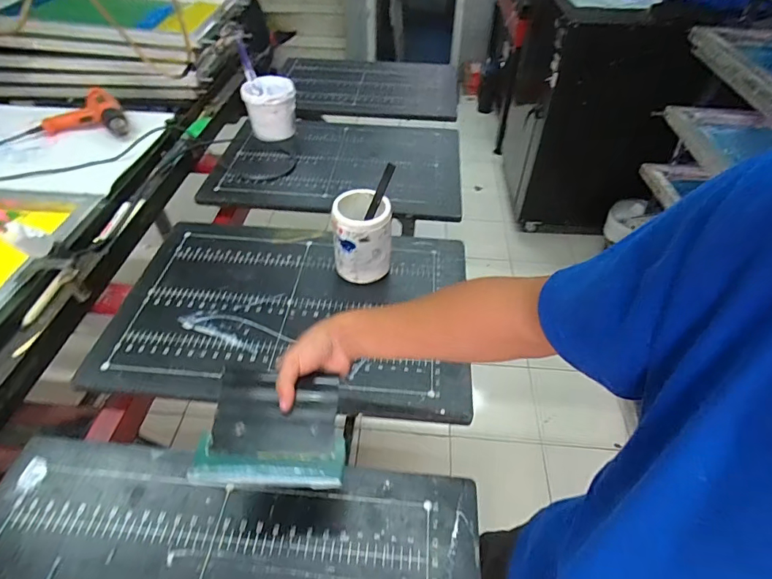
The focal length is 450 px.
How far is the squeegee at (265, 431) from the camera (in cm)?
52.0
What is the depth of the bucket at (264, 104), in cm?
116.4
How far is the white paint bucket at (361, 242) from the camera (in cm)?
79.3
